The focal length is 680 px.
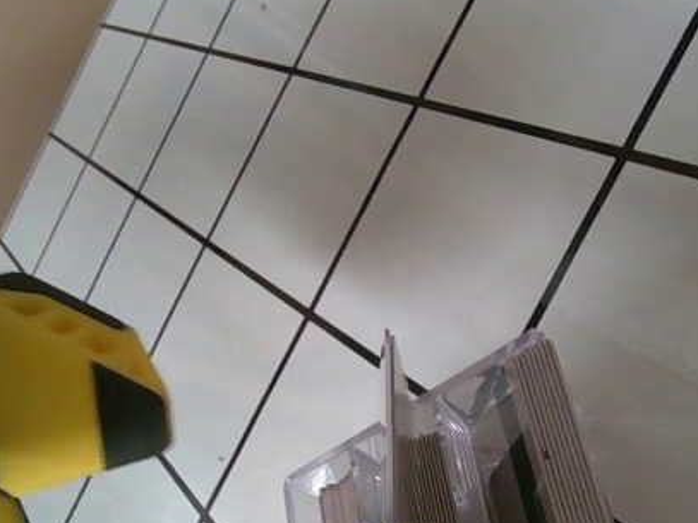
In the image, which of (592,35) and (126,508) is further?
(126,508)

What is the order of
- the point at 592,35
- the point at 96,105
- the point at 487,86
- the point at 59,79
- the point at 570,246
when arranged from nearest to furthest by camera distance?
the point at 570,246 < the point at 592,35 < the point at 487,86 < the point at 96,105 < the point at 59,79

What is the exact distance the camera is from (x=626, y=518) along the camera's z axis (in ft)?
0.572

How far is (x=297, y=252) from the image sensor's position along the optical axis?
1.017 feet

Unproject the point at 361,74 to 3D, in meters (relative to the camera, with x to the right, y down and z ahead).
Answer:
(0.006, -0.086, 0.323)

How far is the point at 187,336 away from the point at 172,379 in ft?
0.076

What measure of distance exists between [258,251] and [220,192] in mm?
58

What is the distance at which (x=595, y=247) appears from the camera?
0.687ft

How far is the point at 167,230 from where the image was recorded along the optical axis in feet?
1.307

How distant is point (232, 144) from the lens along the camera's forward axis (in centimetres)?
38.1

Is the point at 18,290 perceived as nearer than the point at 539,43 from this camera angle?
Yes

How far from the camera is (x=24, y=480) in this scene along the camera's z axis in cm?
17.7

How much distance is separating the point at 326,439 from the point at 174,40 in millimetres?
329

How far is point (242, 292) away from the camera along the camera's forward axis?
1.079 feet

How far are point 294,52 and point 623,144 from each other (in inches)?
8.10

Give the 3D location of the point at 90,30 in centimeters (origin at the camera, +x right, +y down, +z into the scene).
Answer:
(-23.7, -21.1, 65.0)

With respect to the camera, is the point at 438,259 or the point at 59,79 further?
the point at 59,79

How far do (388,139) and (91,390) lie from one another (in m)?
0.172

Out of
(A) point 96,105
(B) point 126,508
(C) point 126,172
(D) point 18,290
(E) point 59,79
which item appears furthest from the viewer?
(E) point 59,79

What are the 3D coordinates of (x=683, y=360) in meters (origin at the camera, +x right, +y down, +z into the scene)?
(0.092, 0.027, 0.179)

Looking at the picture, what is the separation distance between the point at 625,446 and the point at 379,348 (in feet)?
0.331

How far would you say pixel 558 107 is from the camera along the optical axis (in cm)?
23.8

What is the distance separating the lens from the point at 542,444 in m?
0.120
